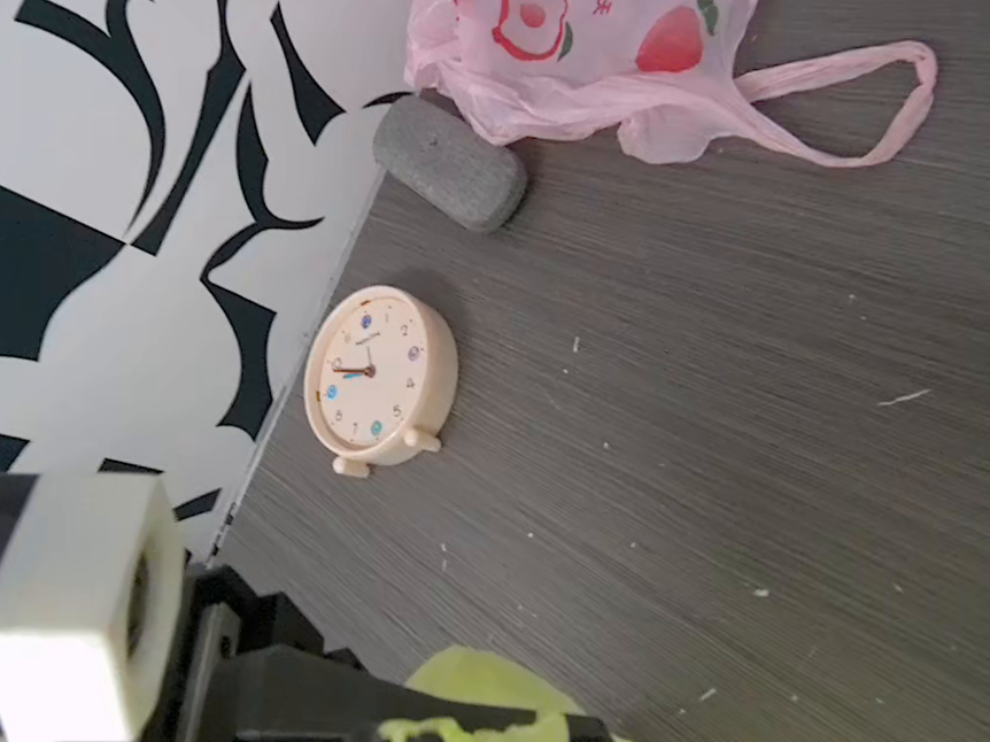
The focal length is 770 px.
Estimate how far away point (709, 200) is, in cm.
47.3
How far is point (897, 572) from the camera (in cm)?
36.5
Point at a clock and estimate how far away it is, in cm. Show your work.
Location: (381, 357)
Opposite edges: (351, 296), (410, 459)
Size in pixels = √((410 − 351)² + (459 − 296)²) = 173 px
Actual size ≈ 13.0 cm
Depth = focal length × actual size ÷ size in pixels = 770 × 13.0 ÷ 173 = 57.9 cm
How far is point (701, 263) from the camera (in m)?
0.465
